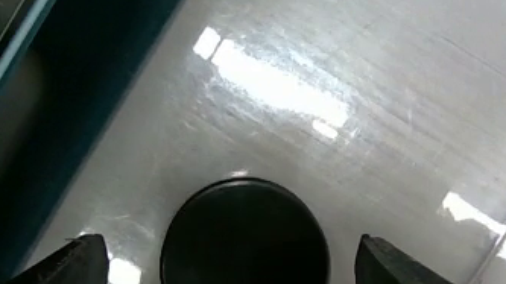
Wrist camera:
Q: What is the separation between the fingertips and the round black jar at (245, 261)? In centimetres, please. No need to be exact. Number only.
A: 4
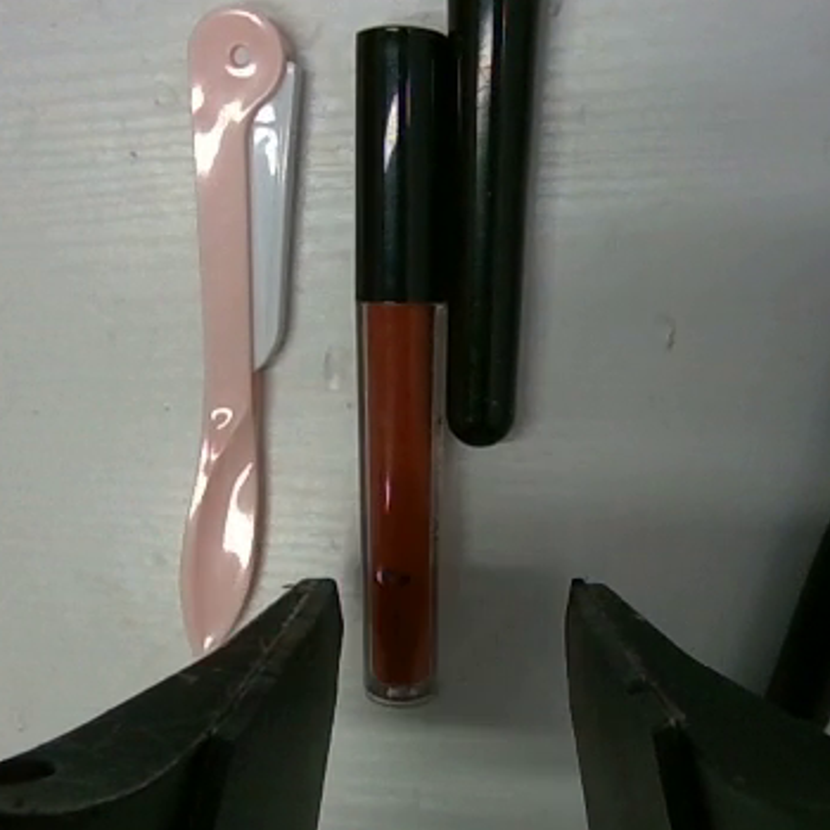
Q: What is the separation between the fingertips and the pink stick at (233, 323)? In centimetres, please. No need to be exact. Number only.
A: 6
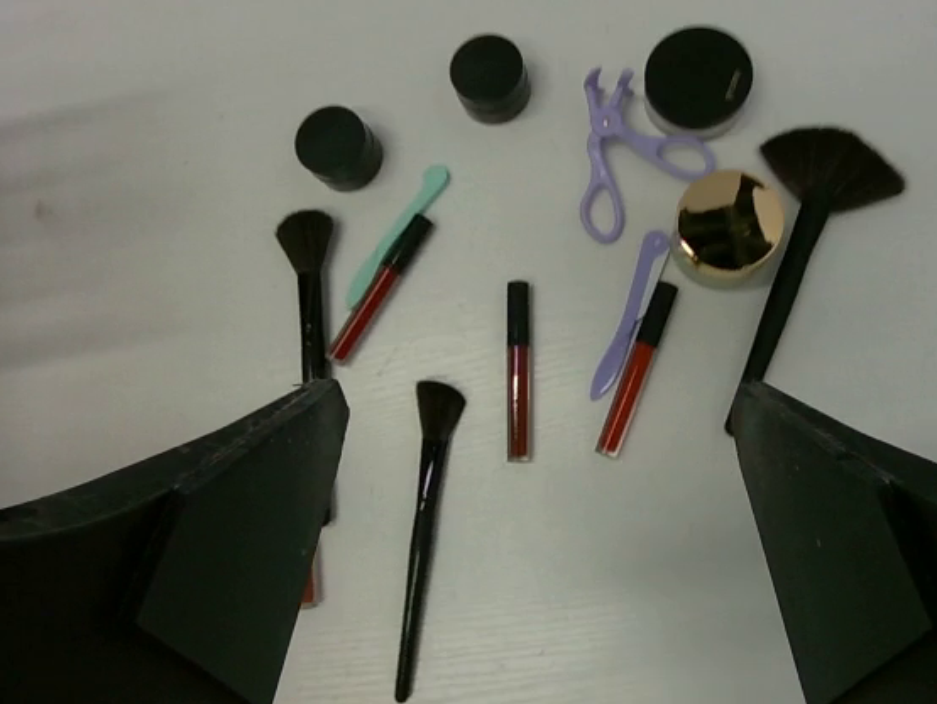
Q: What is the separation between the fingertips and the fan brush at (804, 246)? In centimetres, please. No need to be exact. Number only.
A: 27
